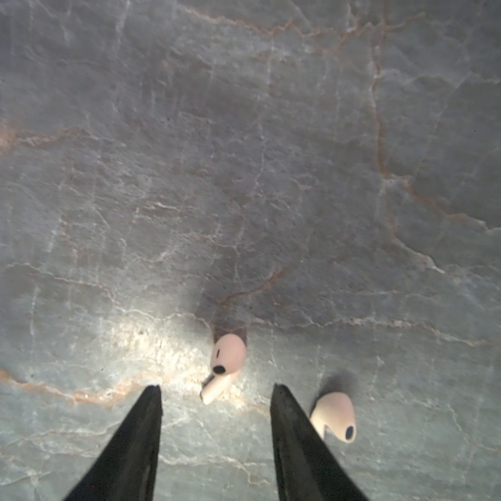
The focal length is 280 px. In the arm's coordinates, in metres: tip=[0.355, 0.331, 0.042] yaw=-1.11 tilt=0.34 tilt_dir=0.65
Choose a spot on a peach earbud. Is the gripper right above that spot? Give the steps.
Peach earbud: at (228, 355)
Spot straight below the gripper: (217, 369)
Error right in the picture ≈ 0.005 m
Error up in the picture ≈ 0.005 m
Picture right, in the arm's axes = (cos(yaw), sin(yaw)) = (cos(-1.11), sin(-1.11)) = (0.445, -0.896)
Picture up, in the arm's axes = (-sin(yaw), cos(yaw)) = (0.896, 0.445)
Move = error right × picture right + error up × picture up = 0.005 × (0.445, -0.896) + 0.005 × (0.896, 0.445) = (0.007, -0.002) m
Target = tip + move = (0.355, 0.331) + (0.007, -0.002) = (0.362, 0.329) m
Distance to move = √(0.007² + (-0.002)²) = 0.007 m
Lined up (within 0.02 m)? 0.007 < 0.02, so yes
